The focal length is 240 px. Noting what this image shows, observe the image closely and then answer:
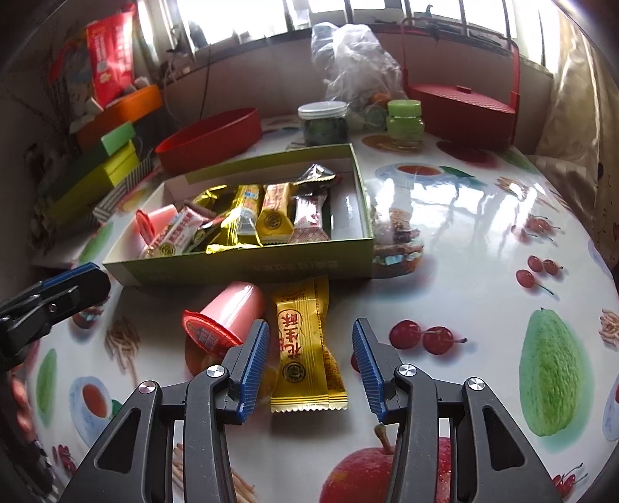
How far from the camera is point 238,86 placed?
466 mm

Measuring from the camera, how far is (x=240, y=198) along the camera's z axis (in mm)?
189

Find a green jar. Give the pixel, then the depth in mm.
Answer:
(404, 118), 263 mm

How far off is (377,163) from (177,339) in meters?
0.27

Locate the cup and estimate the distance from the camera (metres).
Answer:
(231, 315), 0.120 metres

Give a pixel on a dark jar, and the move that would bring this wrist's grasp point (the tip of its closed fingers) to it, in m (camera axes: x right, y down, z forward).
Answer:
[324,123], offset (0.020, -0.227, 0.155)

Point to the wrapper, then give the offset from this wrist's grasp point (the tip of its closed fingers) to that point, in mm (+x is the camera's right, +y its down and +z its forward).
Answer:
(305,344), offset (-3, 4, -13)

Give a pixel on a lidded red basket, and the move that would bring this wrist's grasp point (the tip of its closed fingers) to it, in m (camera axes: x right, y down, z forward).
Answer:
[462, 110], offset (0.232, -0.269, 0.120)

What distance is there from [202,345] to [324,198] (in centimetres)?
15.4

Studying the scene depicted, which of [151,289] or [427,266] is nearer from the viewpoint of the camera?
[427,266]

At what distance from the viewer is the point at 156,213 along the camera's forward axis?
210 millimetres

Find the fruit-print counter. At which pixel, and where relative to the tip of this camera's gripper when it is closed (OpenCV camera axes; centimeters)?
(476, 247), offset (13.2, -4.9, 2.7)

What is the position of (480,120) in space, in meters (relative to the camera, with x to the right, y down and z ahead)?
(0.265, -0.221, 0.245)

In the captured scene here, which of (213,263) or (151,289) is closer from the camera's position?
(213,263)

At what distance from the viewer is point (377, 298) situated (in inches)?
5.75

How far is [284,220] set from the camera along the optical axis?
18.8cm

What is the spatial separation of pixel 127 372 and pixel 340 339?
6.64 inches

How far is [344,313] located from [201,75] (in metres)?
0.68

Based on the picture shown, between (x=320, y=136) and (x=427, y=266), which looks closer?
(x=427, y=266)

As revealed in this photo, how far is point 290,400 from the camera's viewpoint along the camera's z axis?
0.11 meters

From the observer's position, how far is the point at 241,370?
79 mm

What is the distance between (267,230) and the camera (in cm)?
18.8

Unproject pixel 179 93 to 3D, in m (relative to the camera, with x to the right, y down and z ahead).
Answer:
(-0.365, -0.480, 0.469)
